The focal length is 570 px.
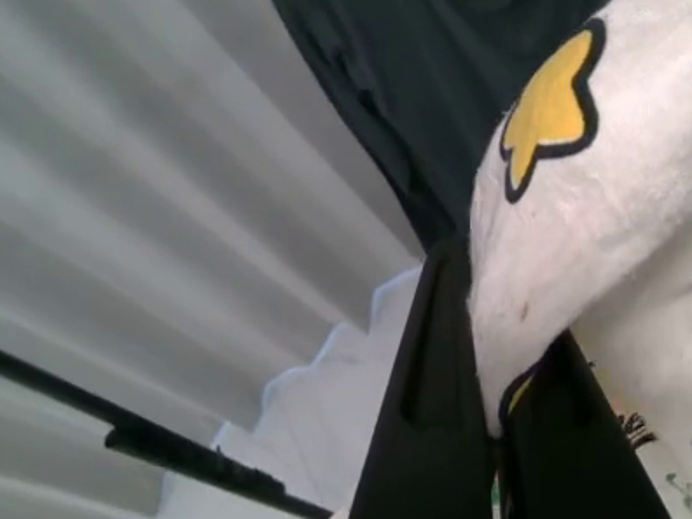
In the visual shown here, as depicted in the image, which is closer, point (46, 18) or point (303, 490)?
point (46, 18)

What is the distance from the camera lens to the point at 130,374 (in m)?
1.386

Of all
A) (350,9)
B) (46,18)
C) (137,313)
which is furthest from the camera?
(137,313)

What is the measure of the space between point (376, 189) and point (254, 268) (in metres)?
0.352

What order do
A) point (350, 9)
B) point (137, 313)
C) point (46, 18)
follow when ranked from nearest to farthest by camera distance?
point (350, 9) < point (46, 18) < point (137, 313)

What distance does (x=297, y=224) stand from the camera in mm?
1405

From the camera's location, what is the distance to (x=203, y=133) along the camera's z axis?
119.3 cm

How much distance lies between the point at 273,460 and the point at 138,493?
0.398 meters

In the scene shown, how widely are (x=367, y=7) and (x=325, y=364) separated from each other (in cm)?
114.1

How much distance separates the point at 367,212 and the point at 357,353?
1.295ft

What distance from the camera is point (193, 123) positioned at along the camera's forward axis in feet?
3.854

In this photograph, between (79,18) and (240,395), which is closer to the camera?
(79,18)

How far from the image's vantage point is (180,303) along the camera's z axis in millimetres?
1388

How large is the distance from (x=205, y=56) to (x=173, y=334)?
66.6cm

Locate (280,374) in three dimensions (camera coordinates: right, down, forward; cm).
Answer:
(-17.8, 32.7, 164.5)

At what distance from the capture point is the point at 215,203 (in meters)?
1.271

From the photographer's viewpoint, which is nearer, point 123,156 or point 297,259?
point 123,156

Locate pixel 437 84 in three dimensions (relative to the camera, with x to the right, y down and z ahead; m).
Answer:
(0.107, -0.202, 0.649)

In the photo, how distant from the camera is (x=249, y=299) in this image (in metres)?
1.458

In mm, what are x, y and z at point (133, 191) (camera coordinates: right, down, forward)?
(-414, -135, 1193)

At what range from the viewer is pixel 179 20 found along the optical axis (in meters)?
1.060

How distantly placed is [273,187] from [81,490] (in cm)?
90.9

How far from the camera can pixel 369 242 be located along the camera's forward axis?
1502 millimetres
